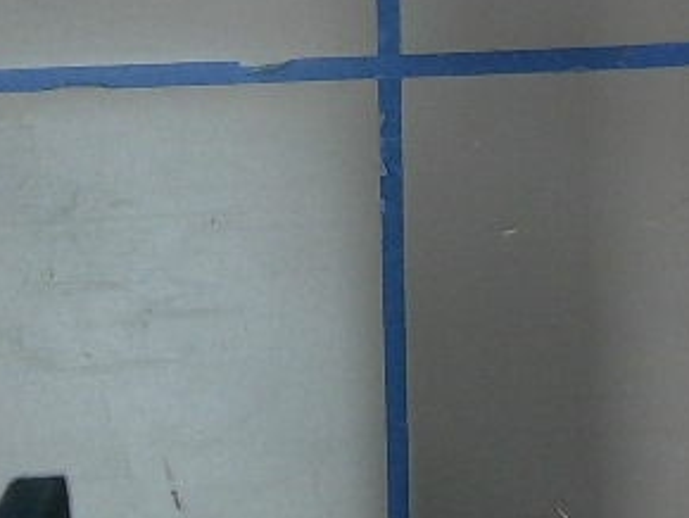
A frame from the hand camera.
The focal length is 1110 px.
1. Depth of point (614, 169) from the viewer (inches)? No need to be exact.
19 in
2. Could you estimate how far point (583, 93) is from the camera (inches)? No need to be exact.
18 in
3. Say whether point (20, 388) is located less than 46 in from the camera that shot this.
Yes
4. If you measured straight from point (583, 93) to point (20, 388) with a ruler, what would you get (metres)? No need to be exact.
0.28 m
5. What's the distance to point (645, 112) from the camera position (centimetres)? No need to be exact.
47 cm
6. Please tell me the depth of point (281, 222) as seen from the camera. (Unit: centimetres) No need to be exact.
48 cm
